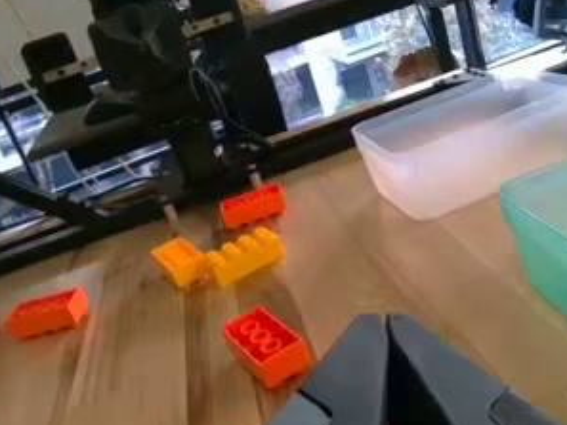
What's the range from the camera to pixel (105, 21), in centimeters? 53.8
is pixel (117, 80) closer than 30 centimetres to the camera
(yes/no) no
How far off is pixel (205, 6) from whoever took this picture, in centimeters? 56.5
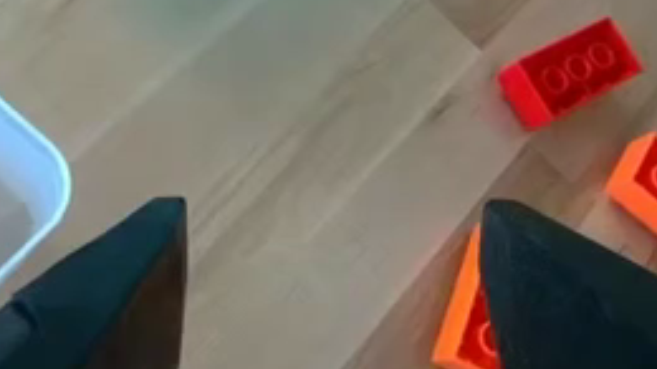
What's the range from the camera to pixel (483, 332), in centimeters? 33.9
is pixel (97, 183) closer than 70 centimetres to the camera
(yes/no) yes
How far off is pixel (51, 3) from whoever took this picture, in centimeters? 33.9
